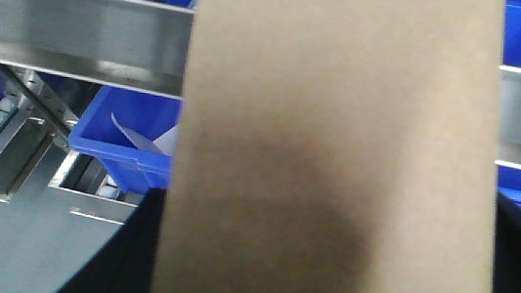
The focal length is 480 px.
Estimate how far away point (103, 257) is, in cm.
8.2
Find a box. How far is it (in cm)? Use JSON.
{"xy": [337, 93], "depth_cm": 8.2}
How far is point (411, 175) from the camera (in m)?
0.081
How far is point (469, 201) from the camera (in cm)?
8.1
